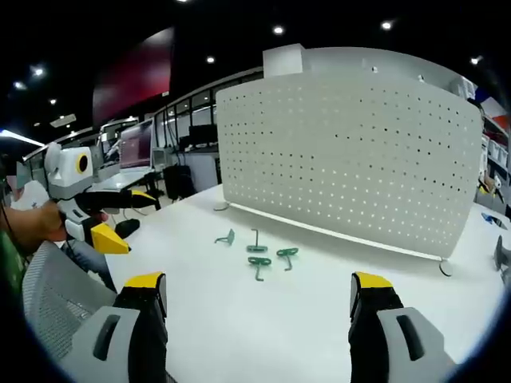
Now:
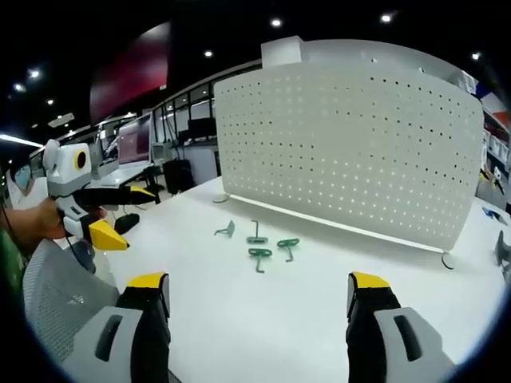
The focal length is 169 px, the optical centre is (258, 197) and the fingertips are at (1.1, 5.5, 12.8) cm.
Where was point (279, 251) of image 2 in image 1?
[278, 260]
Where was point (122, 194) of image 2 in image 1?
[123, 197]
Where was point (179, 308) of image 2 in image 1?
[178, 312]
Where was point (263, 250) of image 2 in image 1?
[262, 259]
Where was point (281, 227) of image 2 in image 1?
[281, 236]
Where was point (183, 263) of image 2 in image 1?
[182, 269]
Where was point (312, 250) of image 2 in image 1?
[311, 259]
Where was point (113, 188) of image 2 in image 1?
[115, 192]
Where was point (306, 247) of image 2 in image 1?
[306, 256]
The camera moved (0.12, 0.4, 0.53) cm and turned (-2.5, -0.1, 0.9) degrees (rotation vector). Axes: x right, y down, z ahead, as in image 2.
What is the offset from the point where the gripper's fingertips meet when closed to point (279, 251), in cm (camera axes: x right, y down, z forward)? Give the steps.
Match in image 1: (278, 260)
Lens distortion: small
Corrected for the turn = (278, 260) rotated by (2.5, 0.1, -0.9) degrees = (279, 251)
Parallax in x = 279 - 279 = 0 px, too small to triangulate
Depth by eye: about 31.4 cm
Right of the camera: about 4.1 cm
Down from the camera: about 10.4 cm
Offset = (right, down, depth) - fingertips = (4.1, 10.4, 31.4) - (1.1, 5.5, 12.8) = (3.0, 4.9, 18.6) cm
Between the fingers? no
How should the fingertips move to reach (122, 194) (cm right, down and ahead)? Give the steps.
Match in image 1: (123, 197)
Lens distortion: too large to triangulate
Depth by eye: about 20.4 cm
Right of the camera: about -21.5 cm
Down from the camera: about -0.5 cm
Offset = (right, down, depth) - fingertips = (-21.5, -0.5, 20.4) - (1.1, 5.5, 12.8) = (-22.6, -6.0, 7.6) cm
Between the fingers? no
